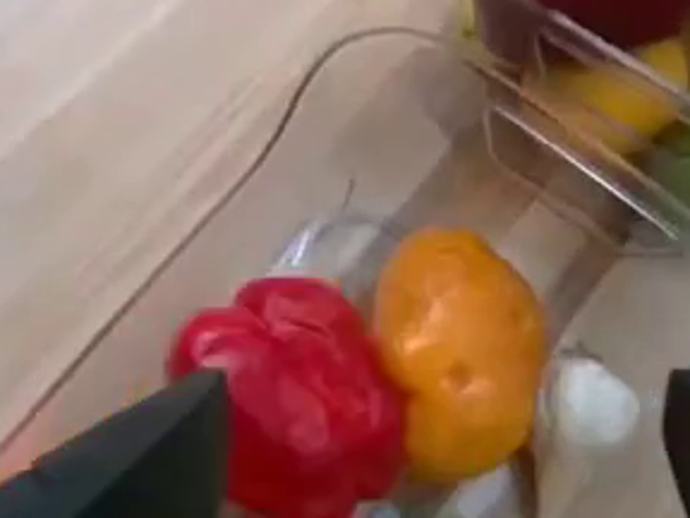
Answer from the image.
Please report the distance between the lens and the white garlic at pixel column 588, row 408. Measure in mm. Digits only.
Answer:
272
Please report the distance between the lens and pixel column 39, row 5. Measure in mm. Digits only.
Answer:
346
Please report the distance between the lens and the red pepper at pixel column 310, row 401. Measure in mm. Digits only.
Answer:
227
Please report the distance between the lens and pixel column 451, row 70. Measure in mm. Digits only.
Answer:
363
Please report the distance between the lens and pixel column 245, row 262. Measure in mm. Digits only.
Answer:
320
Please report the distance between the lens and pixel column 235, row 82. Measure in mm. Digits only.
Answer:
347
